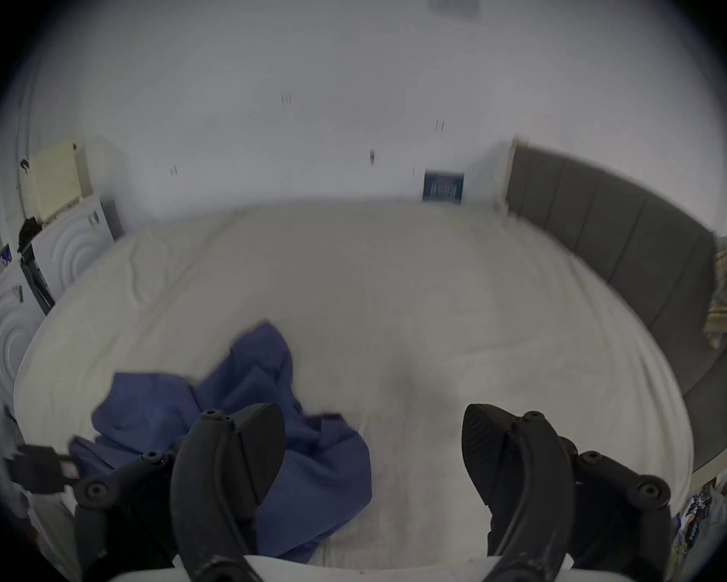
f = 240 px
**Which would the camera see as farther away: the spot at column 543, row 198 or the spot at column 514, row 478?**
the spot at column 543, row 198

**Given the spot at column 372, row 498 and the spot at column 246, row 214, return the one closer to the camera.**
the spot at column 372, row 498

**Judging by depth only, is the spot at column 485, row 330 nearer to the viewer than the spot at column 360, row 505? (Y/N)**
N

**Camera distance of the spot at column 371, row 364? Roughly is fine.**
303 millimeters

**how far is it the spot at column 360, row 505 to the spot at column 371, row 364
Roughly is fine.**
175 millimeters

